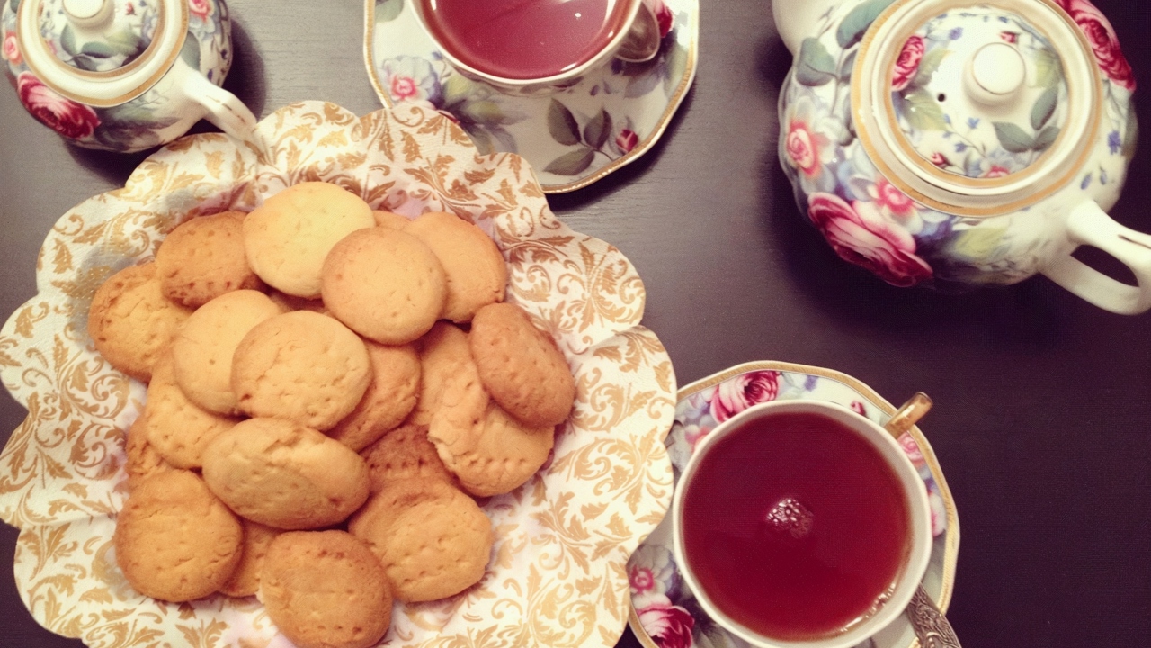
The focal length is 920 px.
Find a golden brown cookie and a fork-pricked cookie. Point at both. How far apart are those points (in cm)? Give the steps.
Golden brown cookie: pixel (286, 474), depth ≈ 32.5 cm
Fork-pricked cookie: pixel (134, 320), depth ≈ 35.7 cm
Difference in the image plane ≈ 8.7 cm
Depth difference = 35.7 - 32.5 = 3.2 cm
Total distance = sqrt(difference in the image plane^2 + depth difference^2) = sqrt(8.7^2 + 3.2^2) = 9.3 cm
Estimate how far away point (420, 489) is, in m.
0.35
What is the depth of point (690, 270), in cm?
39.8
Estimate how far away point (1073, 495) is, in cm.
38.9
